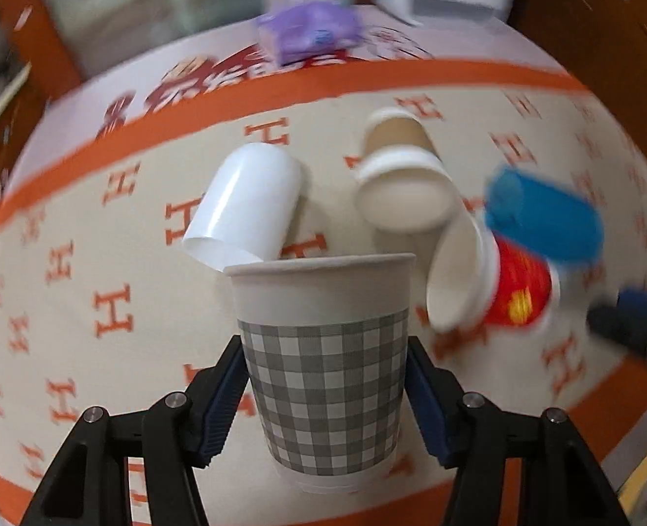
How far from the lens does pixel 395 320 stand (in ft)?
0.301

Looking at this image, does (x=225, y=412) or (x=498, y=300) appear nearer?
(x=225, y=412)

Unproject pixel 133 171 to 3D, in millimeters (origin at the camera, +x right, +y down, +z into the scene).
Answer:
(-219, -104, 286)

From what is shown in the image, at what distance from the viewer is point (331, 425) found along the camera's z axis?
0.087 m

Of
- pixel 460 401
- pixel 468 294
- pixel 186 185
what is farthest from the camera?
pixel 186 185

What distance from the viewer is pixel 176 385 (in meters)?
0.195

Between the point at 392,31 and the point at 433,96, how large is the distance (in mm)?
226

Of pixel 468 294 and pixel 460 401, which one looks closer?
pixel 460 401

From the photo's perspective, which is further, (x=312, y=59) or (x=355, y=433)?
(x=312, y=59)

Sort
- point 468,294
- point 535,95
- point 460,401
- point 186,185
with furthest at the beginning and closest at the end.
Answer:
point 535,95
point 186,185
point 468,294
point 460,401

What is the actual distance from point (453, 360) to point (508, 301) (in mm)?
66

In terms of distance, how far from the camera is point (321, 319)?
0.083 metres

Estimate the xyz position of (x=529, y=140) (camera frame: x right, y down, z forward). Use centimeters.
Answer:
(25.7, -15.3, 28.8)

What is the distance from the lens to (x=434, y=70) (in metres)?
0.348

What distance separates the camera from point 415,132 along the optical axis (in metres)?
0.210

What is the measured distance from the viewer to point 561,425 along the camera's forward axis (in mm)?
56

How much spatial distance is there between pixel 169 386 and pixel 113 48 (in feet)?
2.366

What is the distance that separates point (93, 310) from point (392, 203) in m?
0.281

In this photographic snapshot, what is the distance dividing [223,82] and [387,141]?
0.942 ft

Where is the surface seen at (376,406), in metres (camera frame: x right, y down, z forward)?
(0.017, 0.047, 0.090)

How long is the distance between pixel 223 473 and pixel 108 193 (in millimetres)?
310

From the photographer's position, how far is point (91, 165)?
0.301 m

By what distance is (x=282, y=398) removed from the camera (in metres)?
0.089
